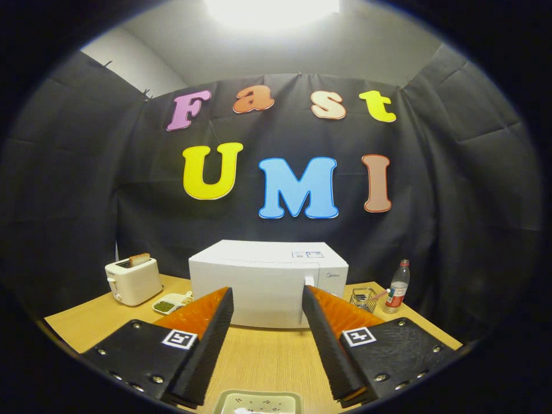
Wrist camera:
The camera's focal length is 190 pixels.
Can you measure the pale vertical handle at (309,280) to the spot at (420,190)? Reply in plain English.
Looks like 71.4 centimeters.
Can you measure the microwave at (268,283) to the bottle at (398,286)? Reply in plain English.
Looks like 39.2 centimeters.
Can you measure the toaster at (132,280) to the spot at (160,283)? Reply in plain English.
Looks like 18.4 centimeters.
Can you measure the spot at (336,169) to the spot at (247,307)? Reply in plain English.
Looks like 69.9 centimeters.
